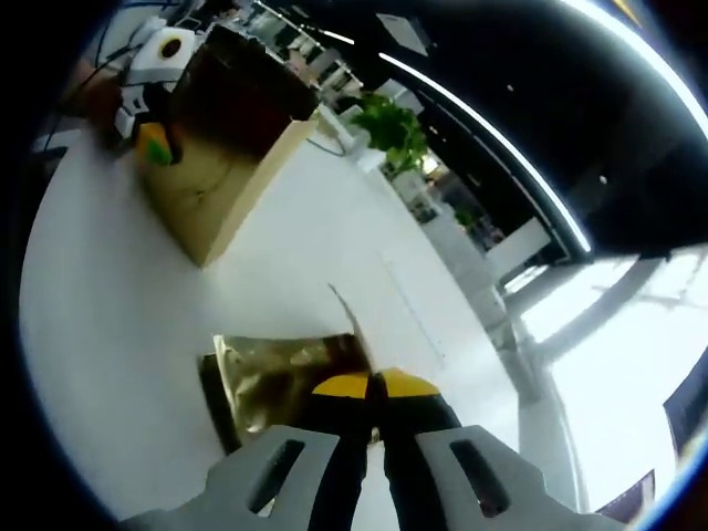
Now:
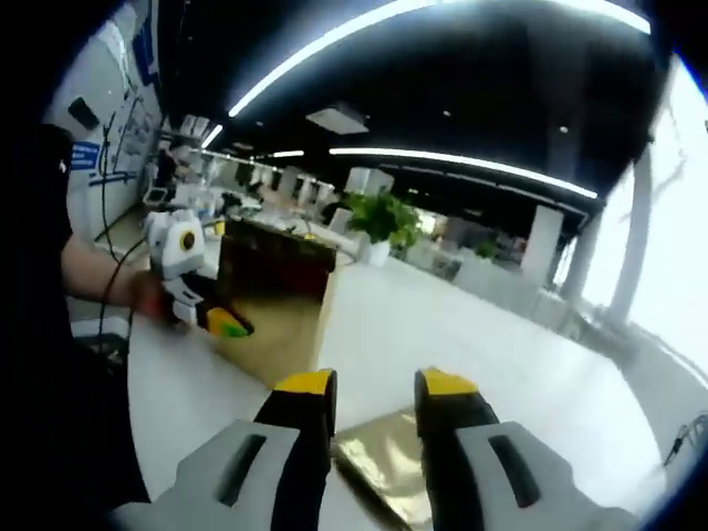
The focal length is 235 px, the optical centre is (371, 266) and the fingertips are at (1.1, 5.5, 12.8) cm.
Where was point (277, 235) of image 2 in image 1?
[258, 52]
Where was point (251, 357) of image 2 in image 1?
[167, 197]
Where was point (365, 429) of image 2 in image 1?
[251, 346]
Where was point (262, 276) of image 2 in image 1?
[217, 100]
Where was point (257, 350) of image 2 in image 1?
[173, 188]
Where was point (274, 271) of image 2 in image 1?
[233, 99]
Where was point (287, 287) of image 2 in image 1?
[237, 122]
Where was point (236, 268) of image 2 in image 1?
[195, 80]
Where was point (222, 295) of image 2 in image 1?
[169, 113]
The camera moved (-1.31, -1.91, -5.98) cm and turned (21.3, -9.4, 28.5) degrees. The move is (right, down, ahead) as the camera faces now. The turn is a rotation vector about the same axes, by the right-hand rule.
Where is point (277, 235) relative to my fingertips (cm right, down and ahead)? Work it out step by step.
Match in image 1: (258, 52)
Lens distortion: too large to triangulate
Estimated depth ≈ 19.6 cm
Right of the camera ≈ -8.3 cm
Down from the camera ≈ -2.8 cm
From the fingertips = (right, down, depth) - fingertips = (-8.3, -2.8, 19.6) - (1.1, 5.5, 12.8) = (-9.4, -8.3, 6.8) cm
If I closed now, would that point be between the fingertips? no
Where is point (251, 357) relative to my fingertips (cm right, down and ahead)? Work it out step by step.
Match in image 1: (167, 197)
Lens distortion: too large to triangulate
Estimated depth ≈ 22.5 cm
Right of the camera ≈ -13.5 cm
Down from the camera ≈ 10.3 cm
From the fingertips = (right, down, depth) - fingertips = (-13.5, 10.3, 22.5) - (1.1, 5.5, 12.8) = (-14.6, 4.8, 9.7) cm
If I closed now, would that point be between the fingertips? no
